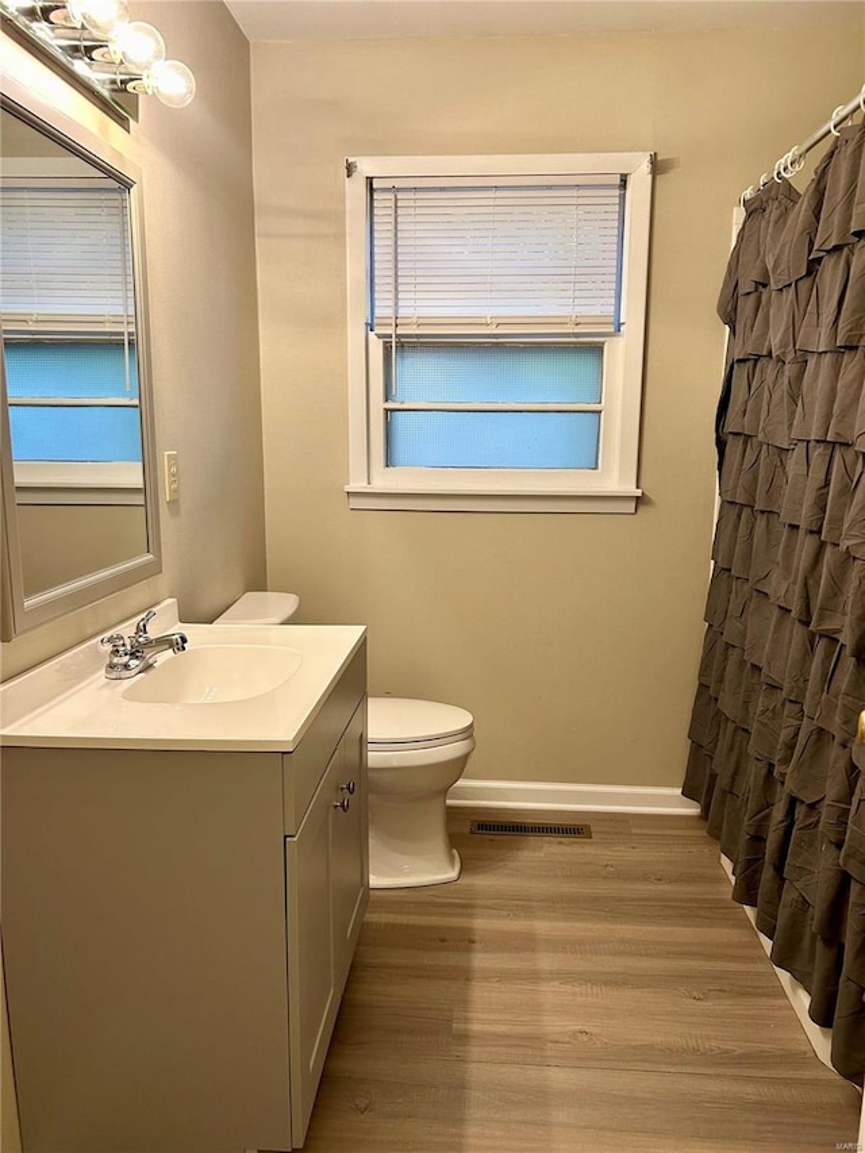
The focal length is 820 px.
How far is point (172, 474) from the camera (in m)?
1.989
